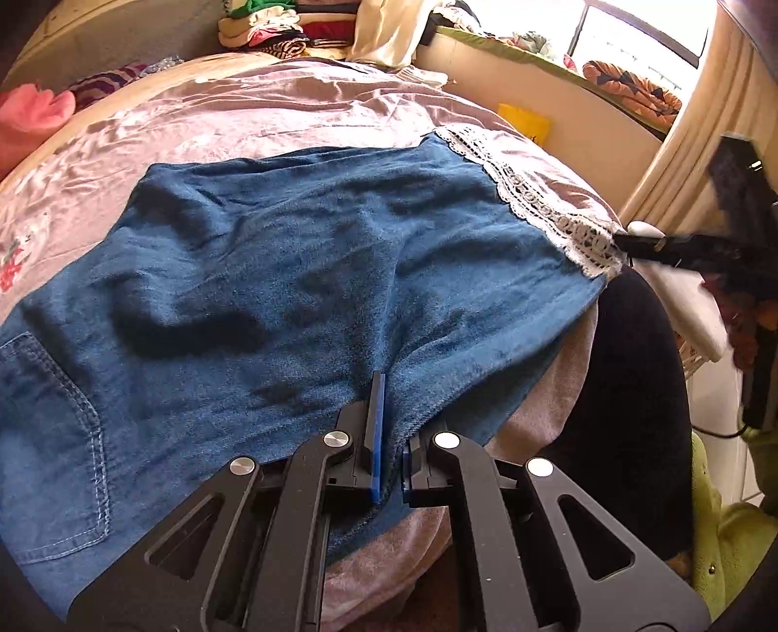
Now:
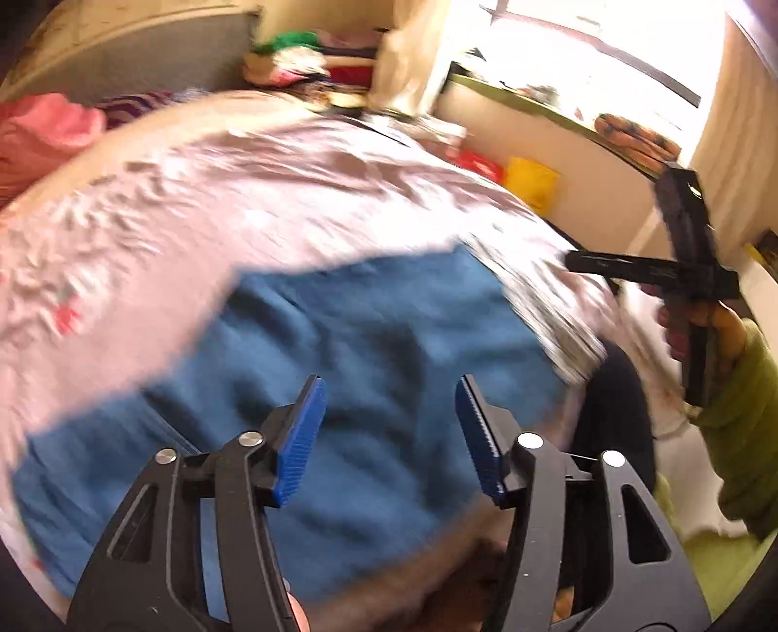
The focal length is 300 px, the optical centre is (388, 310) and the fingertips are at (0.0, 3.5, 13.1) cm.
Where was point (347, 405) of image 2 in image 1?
[257, 310]
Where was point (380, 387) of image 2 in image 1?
[308, 283]
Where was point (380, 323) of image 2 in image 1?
[318, 211]
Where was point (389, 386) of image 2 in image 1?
[323, 281]
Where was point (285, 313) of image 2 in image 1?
[194, 206]
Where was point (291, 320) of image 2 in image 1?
[201, 213]
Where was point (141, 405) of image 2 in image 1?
[14, 323]
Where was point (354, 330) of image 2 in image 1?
[280, 219]
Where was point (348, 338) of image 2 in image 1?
[271, 228]
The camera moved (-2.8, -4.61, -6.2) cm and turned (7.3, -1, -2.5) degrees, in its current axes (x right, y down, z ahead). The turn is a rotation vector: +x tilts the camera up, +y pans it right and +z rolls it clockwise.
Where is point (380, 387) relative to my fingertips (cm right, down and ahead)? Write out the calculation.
In image 1: (308, 283)
Lens distortion: small
Without the rotation = (308, 283) rotated by (-7.3, 1, 2.5) degrees = (314, 318)
Disparity in y = 318 - 387 = -69 px
Pixels from centre = 318 - 310 = 8 px
Depth = (focal length * move down - pixels from centre * move ahead) / disparity = (300 * (-4.61) - 8 * (-6.2)) / (-69) = (-1383 - (-49.6)) / (-69) = -1333.4 / (-69) = 19.3 cm
Right of the camera = (x - centre x) * depth / focal length = (380 - 388) * 19.3 / 300 = -0.5 cm
Down from the camera = (y - centre y) * depth / focal length = (387 - 310) * 19.3 / 300 = 5.0 cm
From the fingertips = (right, down, depth) - fingertips = (-0.5, 5.0, 19.3) - (0.0, 3.5, 13.1) = (-0.5, 1.5, 6.2) cm
Between the fingers? no
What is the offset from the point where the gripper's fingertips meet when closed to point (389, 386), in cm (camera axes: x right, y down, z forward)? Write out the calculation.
In image 1: (323, 281)
Lens distortion: small
Without the rotation = (323, 281) rotated by (-7.3, 1, 2.5) degrees = (329, 317)
Disparity in y = 317 - 386 = -69 px
Pixels from centre = 317 - 310 = 7 px
Depth = (focal length * move down - pixels from centre * move ahead) / disparity = (300 * (-4.61) - 7 * (-6.2)) / (-69) = (-1383 - (-43.4)) / (-69) = -1339.6 / (-69) = 19.4 cm
Right of the camera = (x - centre x) * depth / focal length = (389 - 388) * 19.4 / 300 = 0.1 cm
Down from the camera = (y - centre y) * depth / focal length = (386 - 310) * 19.4 / 300 = 4.9 cm
From the fingertips = (right, down, depth) - fingertips = (0.1, 4.9, 19.4) - (0.0, 3.5, 13.1) = (0.1, 1.4, 6.3) cm
Between the fingers? no
